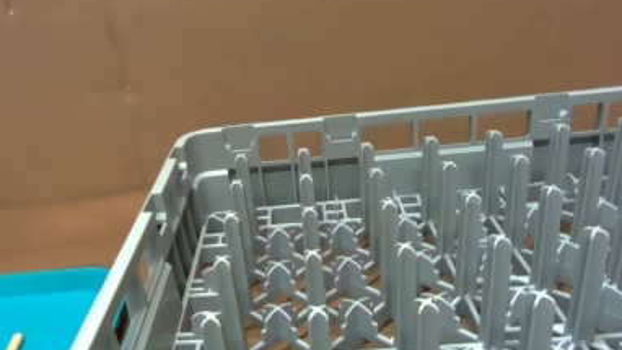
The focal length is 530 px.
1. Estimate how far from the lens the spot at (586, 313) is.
About 33.4 cm.
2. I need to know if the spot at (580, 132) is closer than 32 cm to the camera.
No.
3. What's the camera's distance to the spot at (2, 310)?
About 41.8 cm.
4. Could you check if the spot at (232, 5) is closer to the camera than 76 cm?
Yes.
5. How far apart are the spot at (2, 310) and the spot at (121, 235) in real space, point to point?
About 14.0 cm.
